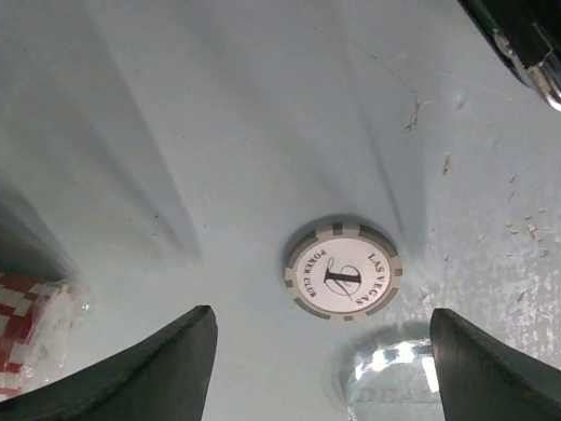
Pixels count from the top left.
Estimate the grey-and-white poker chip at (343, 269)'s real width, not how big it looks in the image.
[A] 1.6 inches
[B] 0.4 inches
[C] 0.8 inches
[A] 1.6 inches
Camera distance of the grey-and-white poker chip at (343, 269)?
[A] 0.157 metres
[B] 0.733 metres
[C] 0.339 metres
[A] 0.157 metres
